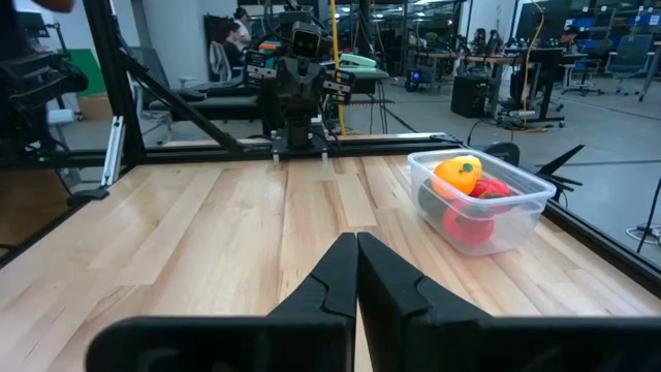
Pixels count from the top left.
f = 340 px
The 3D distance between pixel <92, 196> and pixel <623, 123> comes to five hundred seventy-six centimetres.
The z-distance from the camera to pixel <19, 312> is thirty-four centimetres.
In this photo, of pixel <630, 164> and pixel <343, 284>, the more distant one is pixel <630, 164>.
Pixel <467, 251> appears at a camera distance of forty-one centimetres.
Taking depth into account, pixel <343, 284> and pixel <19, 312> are forty-three centimetres apart.
